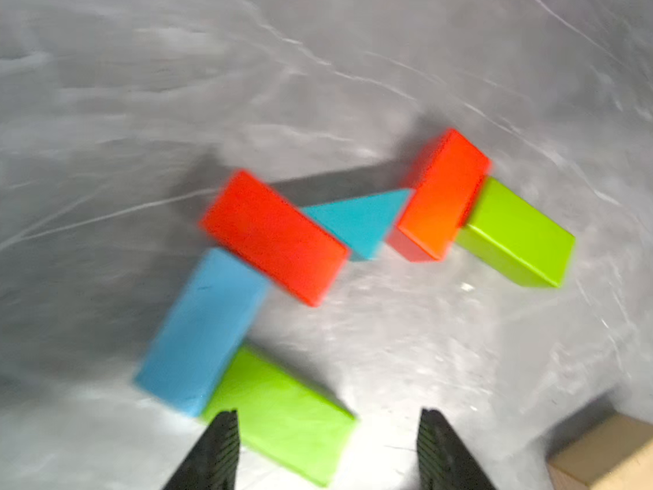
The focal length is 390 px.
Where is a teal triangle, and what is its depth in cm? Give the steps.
Position in the image: (359, 221)
Endpoints: (356, 198), (368, 258)
Size in the image = √((368 - 356)² + (258 - 198)²) = 61 px
Real size ≈ 2.6 cm
Distance = focal length · real size / size in the image = 390 · 2.6 / 61 = 16.6 cm
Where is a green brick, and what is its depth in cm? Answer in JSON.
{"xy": [517, 241], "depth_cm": 19.9}
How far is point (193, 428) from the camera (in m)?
0.174
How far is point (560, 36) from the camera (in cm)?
26.4
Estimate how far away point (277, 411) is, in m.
0.158
